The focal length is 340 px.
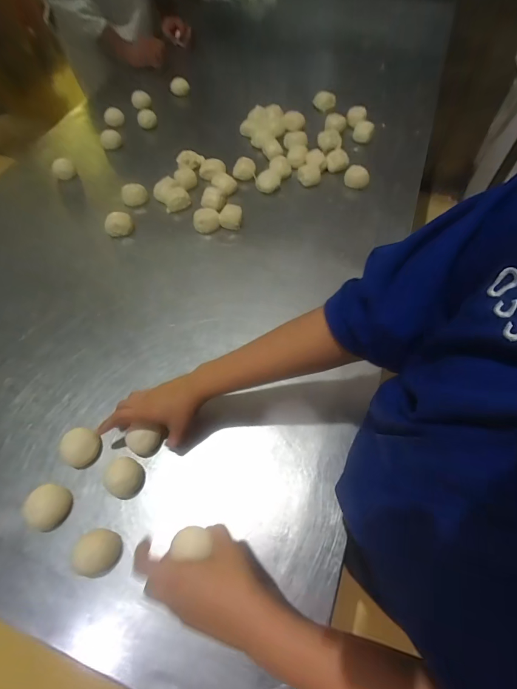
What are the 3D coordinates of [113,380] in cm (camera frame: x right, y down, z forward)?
(-25.8, 6.4, 61.1)

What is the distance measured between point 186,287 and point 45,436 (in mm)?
364

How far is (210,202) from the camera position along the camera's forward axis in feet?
2.654

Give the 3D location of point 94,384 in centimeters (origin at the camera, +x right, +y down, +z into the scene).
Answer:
(-29.0, 7.1, 60.9)

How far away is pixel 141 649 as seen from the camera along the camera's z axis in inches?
16.54

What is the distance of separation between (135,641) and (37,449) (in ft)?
1.029

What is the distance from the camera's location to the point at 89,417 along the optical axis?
1.885ft

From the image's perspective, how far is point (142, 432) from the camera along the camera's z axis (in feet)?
1.715

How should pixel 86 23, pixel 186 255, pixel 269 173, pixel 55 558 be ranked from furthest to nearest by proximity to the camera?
pixel 86 23
pixel 269 173
pixel 186 255
pixel 55 558

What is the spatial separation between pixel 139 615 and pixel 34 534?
0.621 ft

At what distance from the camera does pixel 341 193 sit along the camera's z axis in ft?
2.733

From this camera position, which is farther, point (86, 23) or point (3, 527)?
point (86, 23)

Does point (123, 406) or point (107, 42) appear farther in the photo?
point (107, 42)

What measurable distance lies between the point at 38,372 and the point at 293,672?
59.5 centimetres

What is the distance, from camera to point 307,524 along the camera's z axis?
0.479 m

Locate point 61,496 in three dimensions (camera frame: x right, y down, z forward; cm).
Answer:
(-28.9, 22.3, 50.4)

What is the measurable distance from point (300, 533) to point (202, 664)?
186 millimetres

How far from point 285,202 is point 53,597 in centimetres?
83.8

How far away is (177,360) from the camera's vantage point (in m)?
0.620

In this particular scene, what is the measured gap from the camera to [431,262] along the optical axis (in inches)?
11.23

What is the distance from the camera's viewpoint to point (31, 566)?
468mm

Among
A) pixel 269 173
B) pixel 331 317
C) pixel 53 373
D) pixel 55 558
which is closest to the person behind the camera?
pixel 331 317

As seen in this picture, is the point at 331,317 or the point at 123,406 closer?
the point at 331,317
